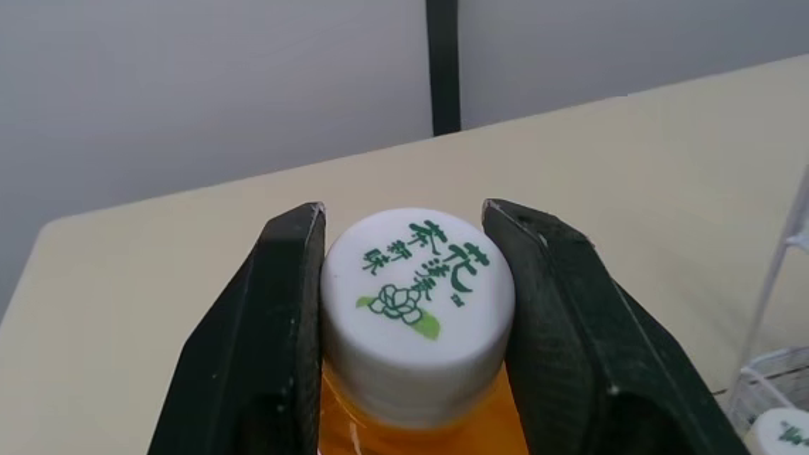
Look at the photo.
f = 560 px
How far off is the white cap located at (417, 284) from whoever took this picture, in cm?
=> ~7.9 cm.
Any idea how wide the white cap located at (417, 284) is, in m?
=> ~0.026 m.
